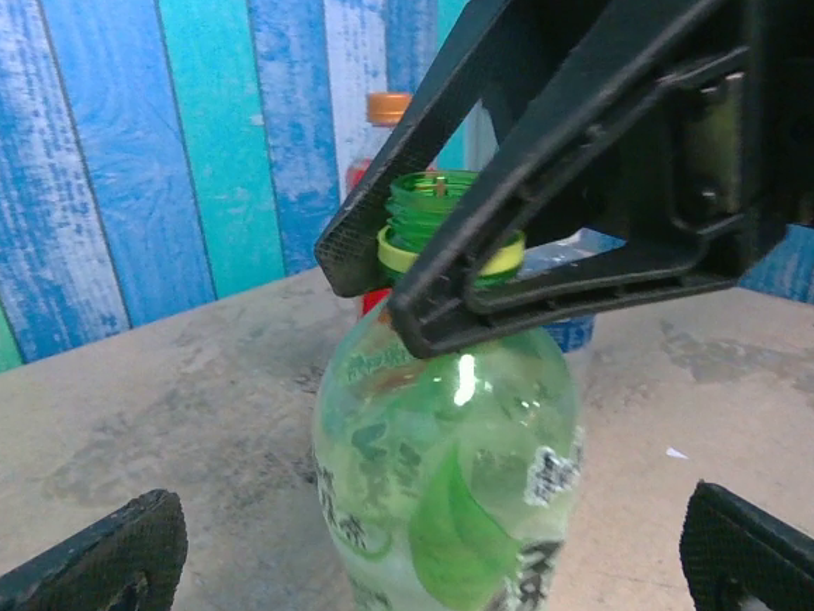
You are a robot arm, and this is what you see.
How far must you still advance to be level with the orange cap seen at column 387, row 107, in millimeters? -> about 308 mm
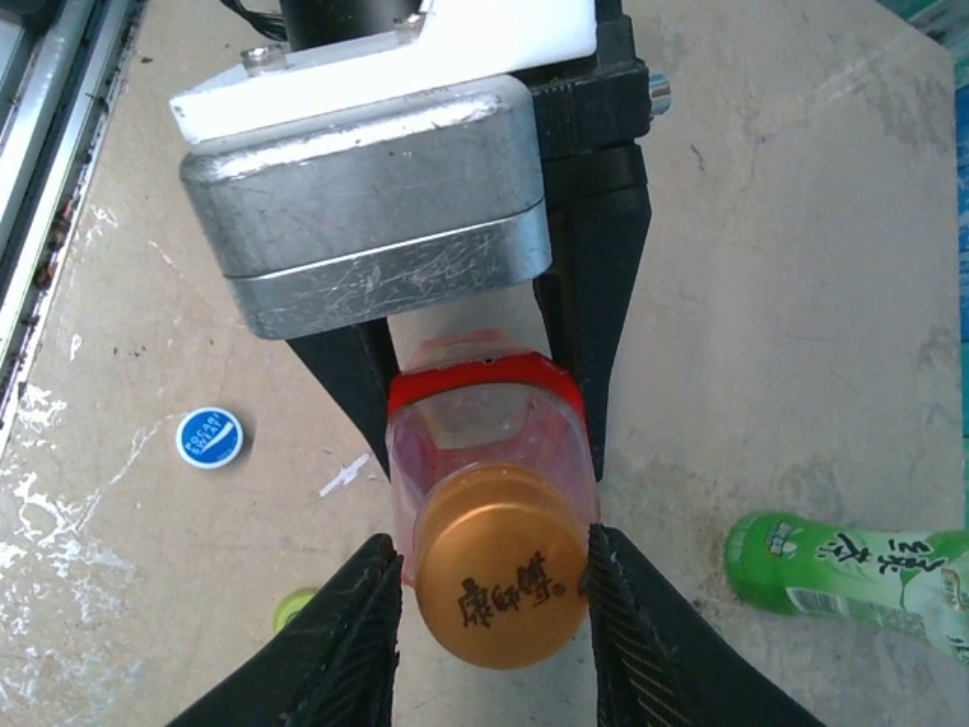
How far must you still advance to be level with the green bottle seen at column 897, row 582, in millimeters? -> about 149 mm
